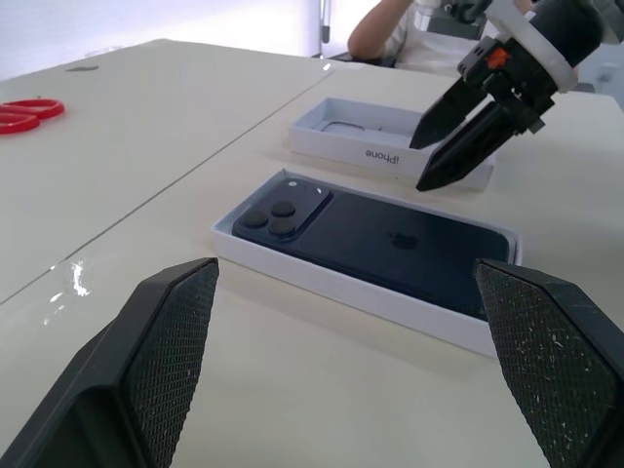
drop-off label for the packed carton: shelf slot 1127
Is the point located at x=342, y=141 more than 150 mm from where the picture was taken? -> yes
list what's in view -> phone, two white boxes, red-handled scissors, grippers, table, a person
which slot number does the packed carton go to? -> slot 1127
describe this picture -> A dark phone lies back-up in an open white box on a pale table, with another white box behind it, a black robot gripper reaching in from the right and a person in the background.
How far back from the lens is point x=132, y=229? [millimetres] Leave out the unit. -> 264
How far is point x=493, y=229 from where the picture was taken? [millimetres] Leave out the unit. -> 230
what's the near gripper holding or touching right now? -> nothing, its jaws are open
